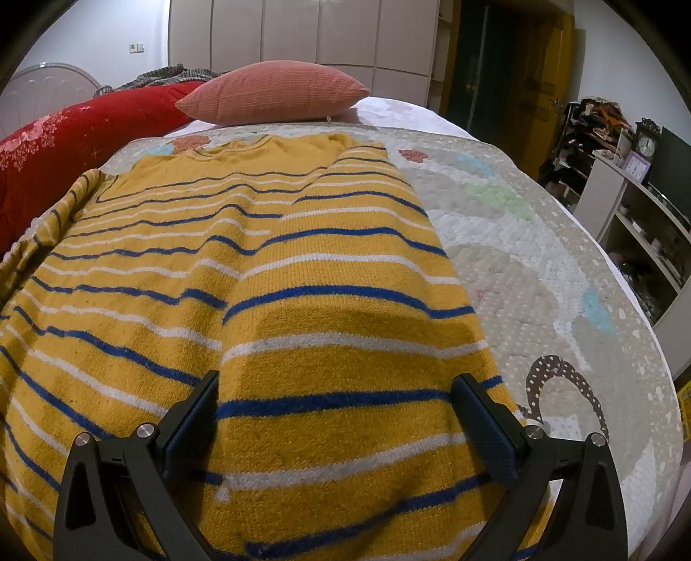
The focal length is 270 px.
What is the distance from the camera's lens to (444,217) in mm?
206

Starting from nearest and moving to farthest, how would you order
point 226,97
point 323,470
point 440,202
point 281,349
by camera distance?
1. point 323,470
2. point 281,349
3. point 440,202
4. point 226,97

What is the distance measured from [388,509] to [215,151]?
419 millimetres

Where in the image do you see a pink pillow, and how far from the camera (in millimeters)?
[276, 92], 411 millimeters

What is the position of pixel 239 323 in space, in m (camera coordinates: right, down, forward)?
(-0.038, 0.010, 0.095)

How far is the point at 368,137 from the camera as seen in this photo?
37.3cm

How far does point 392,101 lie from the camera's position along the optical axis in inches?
34.99

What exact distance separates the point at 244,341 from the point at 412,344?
6.1 centimetres

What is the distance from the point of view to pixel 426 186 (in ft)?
0.820

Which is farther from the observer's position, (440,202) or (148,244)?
(440,202)

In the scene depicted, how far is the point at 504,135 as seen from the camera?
2081 millimetres

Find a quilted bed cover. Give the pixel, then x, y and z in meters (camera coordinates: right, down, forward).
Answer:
(539, 268), at (0.162, -0.023, 0.171)

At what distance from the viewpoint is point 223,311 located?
11.8 centimetres

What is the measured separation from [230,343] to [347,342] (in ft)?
0.140

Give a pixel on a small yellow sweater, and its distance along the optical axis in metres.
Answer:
(276, 268), 0.112 metres

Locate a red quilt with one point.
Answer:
(77,138)

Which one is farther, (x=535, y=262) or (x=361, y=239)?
(x=535, y=262)

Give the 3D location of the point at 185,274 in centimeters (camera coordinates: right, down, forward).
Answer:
(-8.8, -1.3, 13.3)

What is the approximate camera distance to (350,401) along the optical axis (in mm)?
78

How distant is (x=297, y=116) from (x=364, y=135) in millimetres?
200

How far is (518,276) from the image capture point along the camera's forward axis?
6.35 inches
